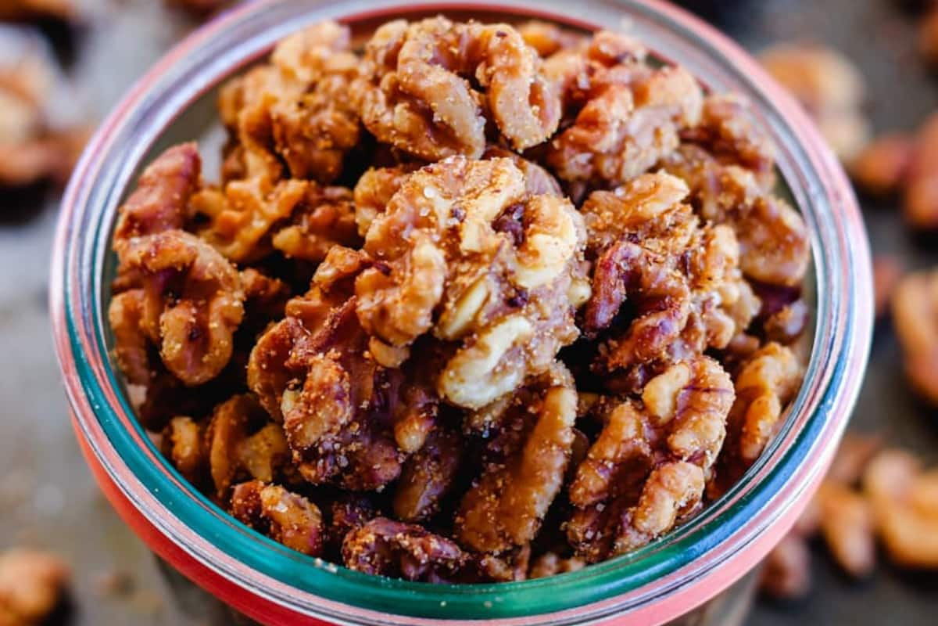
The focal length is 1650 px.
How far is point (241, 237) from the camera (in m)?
0.217
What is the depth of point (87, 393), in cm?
21.0
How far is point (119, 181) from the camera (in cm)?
23.9
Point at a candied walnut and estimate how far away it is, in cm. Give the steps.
Position in the image: (474, 275)
Endpoints: (428, 166), (519, 384)
Apparent span = √((519 - 428)² + (384 - 166)²) = 236 px
True span ≈ 2.7 cm
Depth = focal length × true span / apparent span = 1650 × 2.7 / 236 = 18.9 cm
